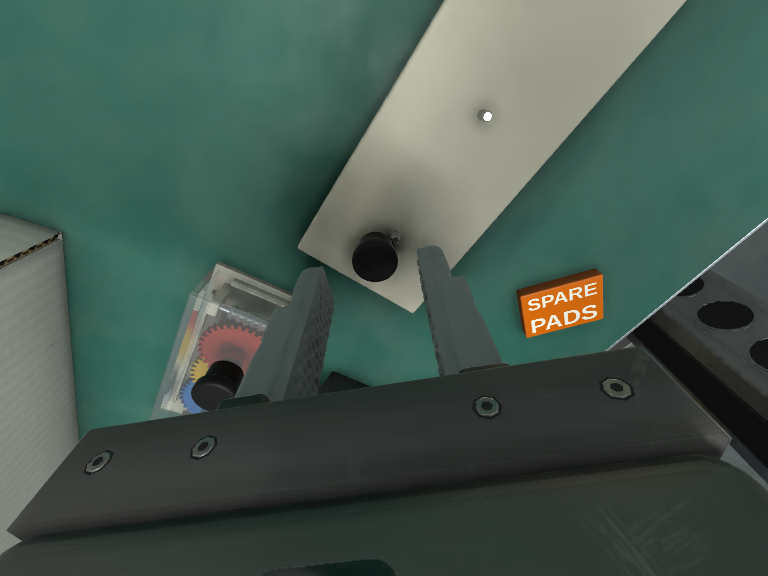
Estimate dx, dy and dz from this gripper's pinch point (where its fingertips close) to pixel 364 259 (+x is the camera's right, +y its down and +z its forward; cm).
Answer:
(-0.5, -0.8, 0.9)

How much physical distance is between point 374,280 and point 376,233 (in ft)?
0.078

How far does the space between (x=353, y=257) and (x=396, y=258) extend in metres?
0.020

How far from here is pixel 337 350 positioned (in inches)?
8.82

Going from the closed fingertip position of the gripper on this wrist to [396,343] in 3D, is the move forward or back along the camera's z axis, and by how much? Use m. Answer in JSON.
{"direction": "forward", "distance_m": 0.069}

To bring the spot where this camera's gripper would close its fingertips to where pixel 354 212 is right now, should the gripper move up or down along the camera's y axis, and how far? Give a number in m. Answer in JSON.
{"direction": "up", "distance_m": 0.032}

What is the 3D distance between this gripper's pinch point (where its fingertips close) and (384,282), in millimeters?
37

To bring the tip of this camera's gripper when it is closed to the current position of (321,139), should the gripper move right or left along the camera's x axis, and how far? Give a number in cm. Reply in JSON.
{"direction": "left", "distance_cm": 2.4}

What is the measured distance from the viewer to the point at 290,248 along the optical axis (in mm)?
187

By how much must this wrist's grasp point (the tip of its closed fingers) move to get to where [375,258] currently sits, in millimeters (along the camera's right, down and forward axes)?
(0, -9, 9)

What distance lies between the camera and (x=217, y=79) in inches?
5.75

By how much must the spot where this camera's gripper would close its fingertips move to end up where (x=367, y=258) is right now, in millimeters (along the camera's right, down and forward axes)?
(-3, -9, 9)

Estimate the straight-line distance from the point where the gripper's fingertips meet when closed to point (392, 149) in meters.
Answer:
0.057

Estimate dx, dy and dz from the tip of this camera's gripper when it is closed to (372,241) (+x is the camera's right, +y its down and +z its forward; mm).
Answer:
(-1, -16, 6)

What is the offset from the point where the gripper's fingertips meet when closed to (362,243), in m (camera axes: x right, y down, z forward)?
(-0.005, -0.016, 0.007)

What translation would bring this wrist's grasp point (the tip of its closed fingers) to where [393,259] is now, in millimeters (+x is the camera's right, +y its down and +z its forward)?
(9, -8, 9)

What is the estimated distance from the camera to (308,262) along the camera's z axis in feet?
0.627

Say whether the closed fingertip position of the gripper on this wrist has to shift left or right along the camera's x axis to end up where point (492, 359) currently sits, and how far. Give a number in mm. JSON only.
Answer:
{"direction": "right", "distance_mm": 31}

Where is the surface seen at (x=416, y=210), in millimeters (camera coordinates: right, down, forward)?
(16, -38, 168)

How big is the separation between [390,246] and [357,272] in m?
0.020
